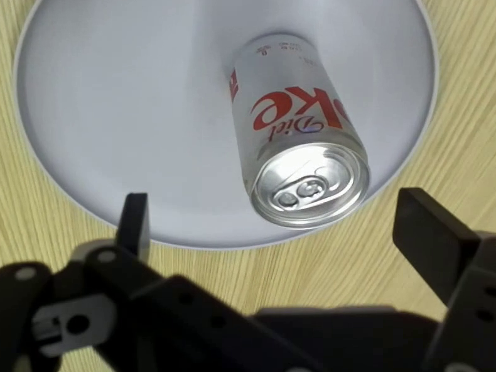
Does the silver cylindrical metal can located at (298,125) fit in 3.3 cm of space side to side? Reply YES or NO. NO.
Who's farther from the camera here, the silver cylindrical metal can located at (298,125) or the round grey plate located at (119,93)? The round grey plate.
